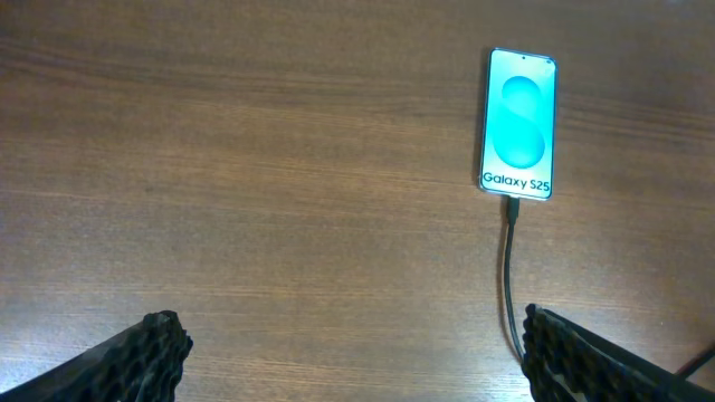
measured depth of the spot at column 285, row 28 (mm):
341
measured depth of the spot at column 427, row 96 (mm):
345
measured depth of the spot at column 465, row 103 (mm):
349
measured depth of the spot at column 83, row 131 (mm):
304
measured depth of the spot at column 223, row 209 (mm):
306
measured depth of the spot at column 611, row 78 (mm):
373
